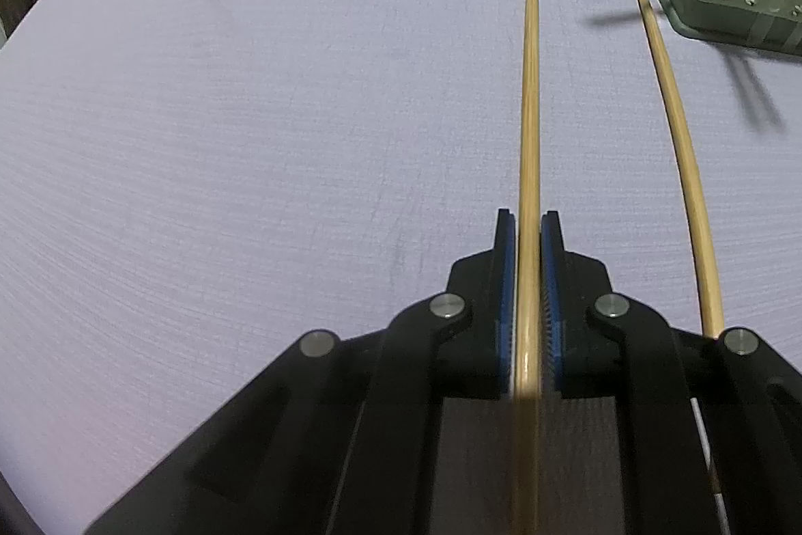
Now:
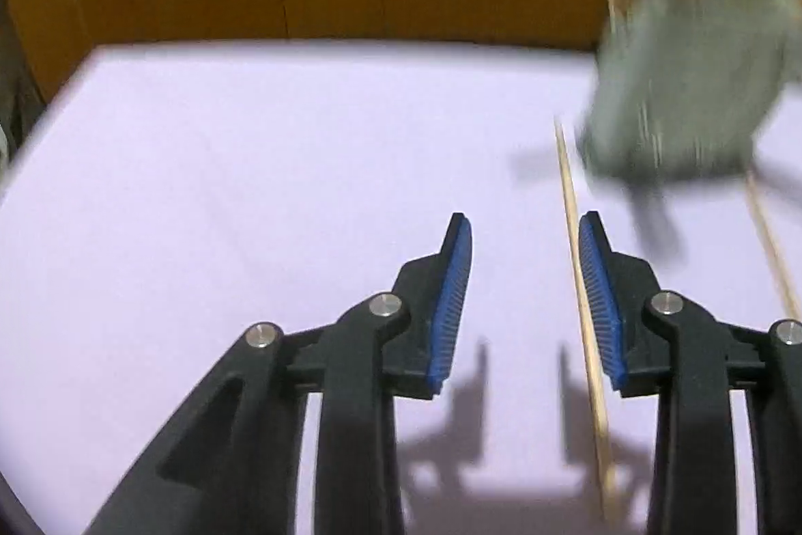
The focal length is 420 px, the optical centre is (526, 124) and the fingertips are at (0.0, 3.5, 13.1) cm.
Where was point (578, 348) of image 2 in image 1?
[679, 221]
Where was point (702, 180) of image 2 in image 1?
[791, 57]
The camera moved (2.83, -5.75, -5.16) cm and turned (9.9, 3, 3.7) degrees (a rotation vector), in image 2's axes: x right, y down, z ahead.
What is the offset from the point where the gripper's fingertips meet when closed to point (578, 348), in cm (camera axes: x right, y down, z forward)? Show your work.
Match in image 1: (679, 221)
Lens distortion: noticeable, but triangulation still works here
Without the rotation = (679, 221) rotated by (-9.9, -3, -3.7) degrees = (671, 289)
Disparity in x = 671 − 578 = 93 px
Pixels from centre = 671 − 526 = 145 px
Depth = (focal length × move right − pixels from centre × move ahead) / disparity = (420 × 2.83 − 145 × (-5.16)) / 93 = (1188.6 − (-748.2)) / 93 = 1936.8 / 93 = 20.8 cm
Right of the camera ≈ 2.9 cm
Down from the camera ≈ 12.4 cm
Offset = (right, down, depth) − fingertips = (2.9, 12.4, 20.8) − (0.0, 3.5, 13.1) = (2.9, 8.9, 7.7) cm
Between the fingers? no
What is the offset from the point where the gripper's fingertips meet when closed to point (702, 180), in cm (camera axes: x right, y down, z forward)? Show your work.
Match in image 1: (791, 57)
Lens distortion: too large to triangulate
Depth ≈ 29.8 cm
Right of the camera ≈ 13.4 cm
Down from the camera ≈ 4.3 cm
Offset = (right, down, depth) − fingertips = (13.4, 4.3, 29.8) − (0.0, 3.5, 13.1) = (13.4, 0.8, 16.7) cm
Between the fingers? no
